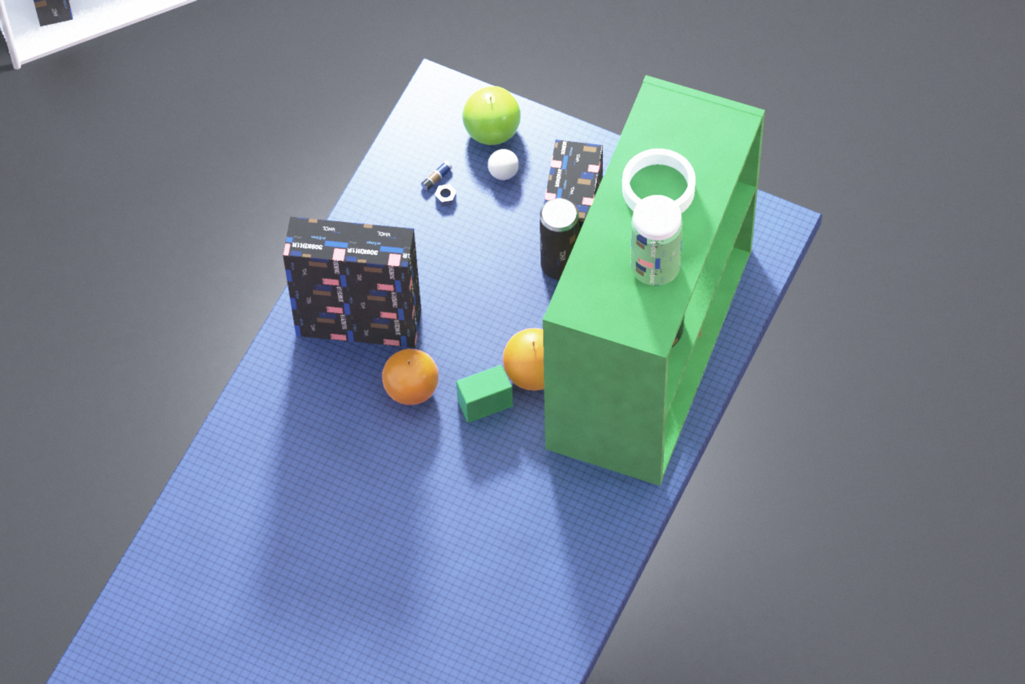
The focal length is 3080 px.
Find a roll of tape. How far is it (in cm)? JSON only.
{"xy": [662, 159], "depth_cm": 390.6}
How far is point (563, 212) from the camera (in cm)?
413.0
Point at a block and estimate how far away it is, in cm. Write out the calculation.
Position in the image: (484, 393)
Edges: (458, 403), (509, 384)
Size in pixels = sqrt((509 - 458)^2 + (403 - 384)^2) = 54 px
True size ≈ 7.2 cm
Depth = focal length * true size / size in pixels = 3080 * 7.2 / 54 = 410.7 cm
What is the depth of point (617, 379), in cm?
386.6
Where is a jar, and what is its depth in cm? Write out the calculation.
Position in the image: (656, 240)
Edges: (631, 240), (681, 241)
Size in pixels = sqrt((681 - 631)^2 + (241 - 240)^2) = 50 px
True size ≈ 6.0 cm
Depth = focal length * true size / size in pixels = 3080 * 6.0 / 50 = 369.6 cm
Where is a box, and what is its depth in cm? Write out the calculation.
Position in the image: (353, 281)
Edges: (285, 275), (419, 288)
Size in pixels = sqrt((419 - 285)^2 + (288 - 275)^2) = 135 px
True size ≈ 17.7 cm
Depth = focal length * true size / size in pixels = 3080 * 17.7 / 135 = 403.8 cm
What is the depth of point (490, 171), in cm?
429.6
